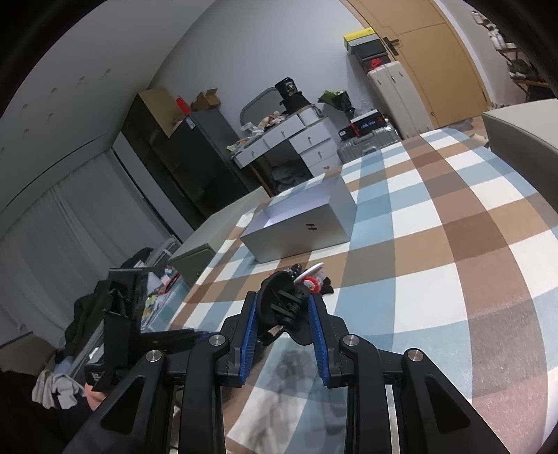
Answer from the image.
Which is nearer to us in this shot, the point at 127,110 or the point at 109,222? the point at 127,110
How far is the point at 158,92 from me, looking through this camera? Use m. 1.98 m
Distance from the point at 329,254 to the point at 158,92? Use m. 3.18 m
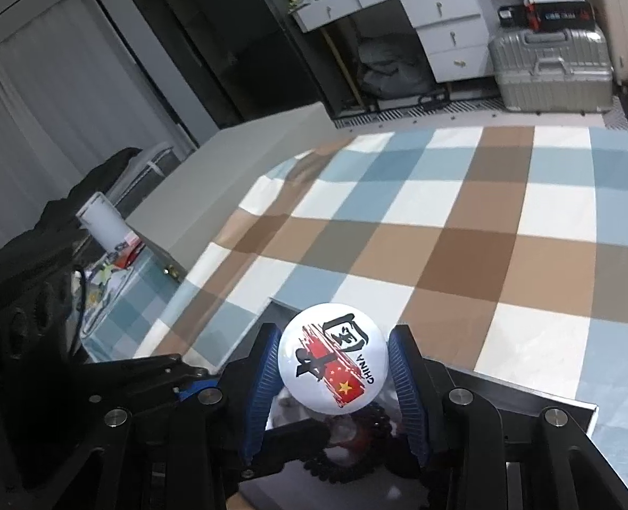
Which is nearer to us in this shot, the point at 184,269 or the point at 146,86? the point at 184,269
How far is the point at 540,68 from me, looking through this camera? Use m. 0.81 m
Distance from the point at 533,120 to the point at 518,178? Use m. 1.06 m
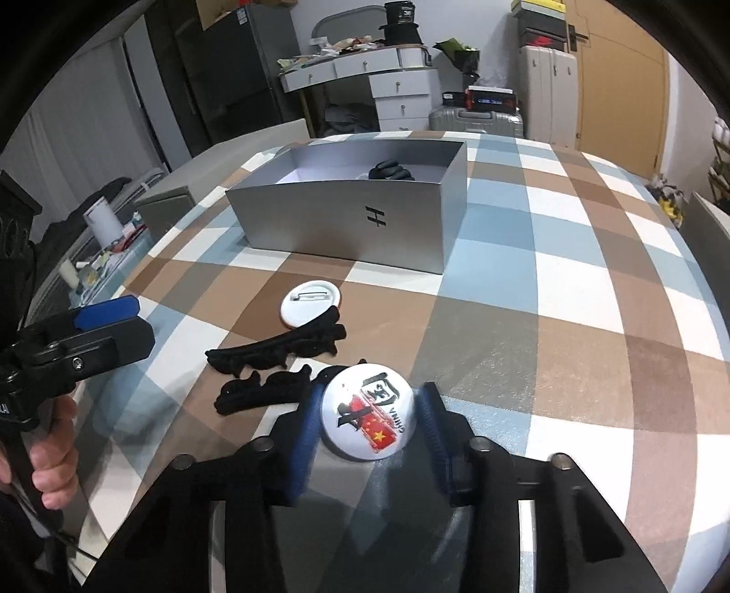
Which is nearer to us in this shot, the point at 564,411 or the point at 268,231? the point at 564,411
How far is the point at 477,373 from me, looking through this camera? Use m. 0.13 m
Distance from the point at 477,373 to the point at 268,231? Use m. 0.19 m
